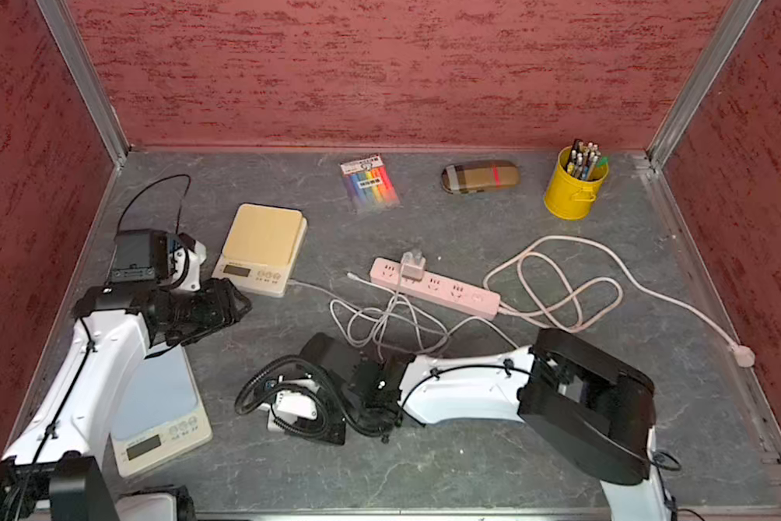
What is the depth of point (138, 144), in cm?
125.8
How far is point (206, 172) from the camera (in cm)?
120.2
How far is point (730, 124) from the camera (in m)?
1.041
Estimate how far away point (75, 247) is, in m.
1.099
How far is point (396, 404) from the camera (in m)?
0.640
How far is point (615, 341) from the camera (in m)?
0.962
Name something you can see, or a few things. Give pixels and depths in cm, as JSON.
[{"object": "brown plaid pencil case", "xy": [482, 174], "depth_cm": 117.7}, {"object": "pens in cup", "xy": [583, 160], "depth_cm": 99.2}, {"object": "white grey kitchen scale", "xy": [176, 423], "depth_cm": 84.6}, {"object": "rainbow highlighter pack", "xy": [370, 183], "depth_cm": 115.1}, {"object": "yellow pen cup", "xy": [569, 197], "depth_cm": 107.1}]
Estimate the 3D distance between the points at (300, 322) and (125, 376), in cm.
44.5
